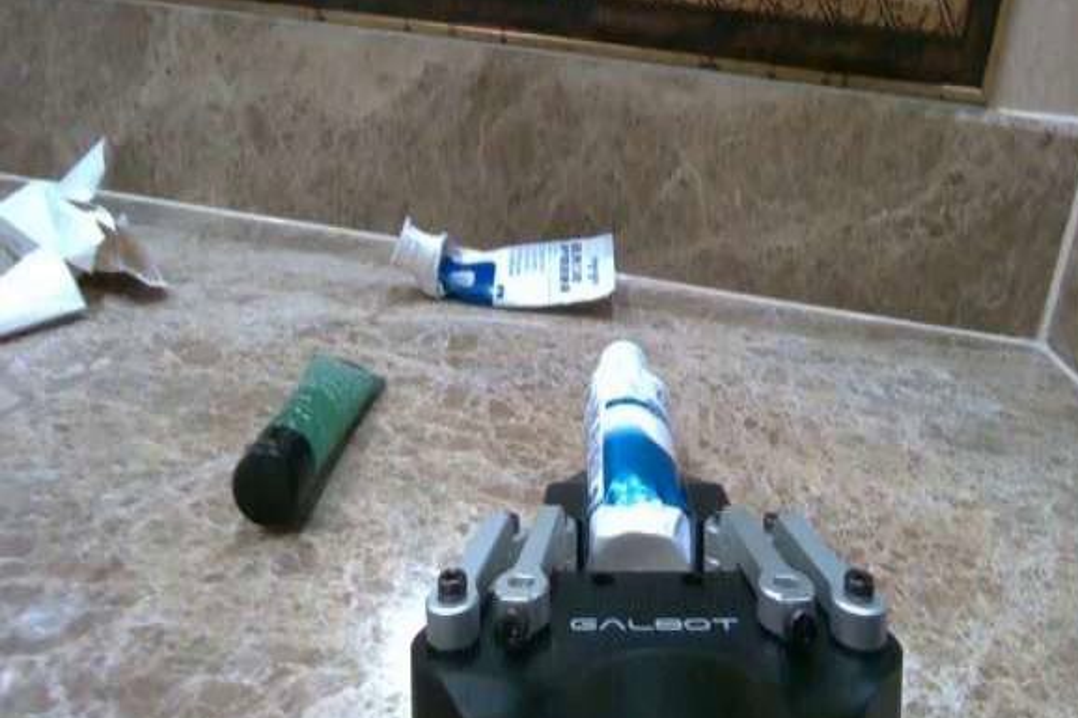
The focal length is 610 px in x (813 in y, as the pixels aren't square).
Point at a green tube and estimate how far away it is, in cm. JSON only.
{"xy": [280, 476], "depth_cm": 23.1}
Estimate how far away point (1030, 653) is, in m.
0.22
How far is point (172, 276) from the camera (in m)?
0.40
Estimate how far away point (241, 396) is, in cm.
30.4
